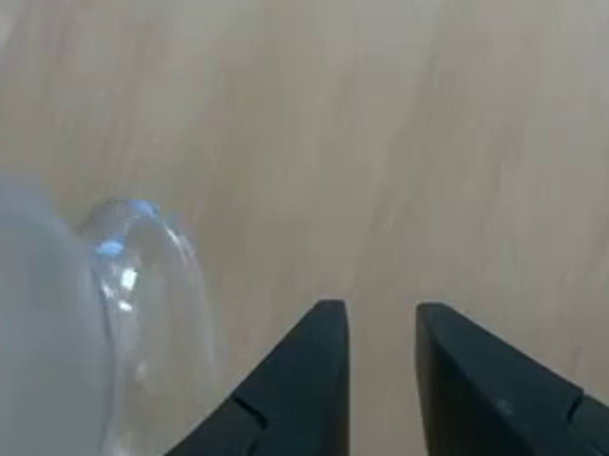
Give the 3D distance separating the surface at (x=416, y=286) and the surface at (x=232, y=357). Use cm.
4.1
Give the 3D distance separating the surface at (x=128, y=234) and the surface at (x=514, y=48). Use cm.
9.4
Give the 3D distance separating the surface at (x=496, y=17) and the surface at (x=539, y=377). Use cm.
9.3
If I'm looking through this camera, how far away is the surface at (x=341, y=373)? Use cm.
8.3
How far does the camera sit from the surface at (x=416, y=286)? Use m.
0.142
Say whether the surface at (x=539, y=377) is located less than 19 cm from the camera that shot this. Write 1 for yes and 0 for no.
1
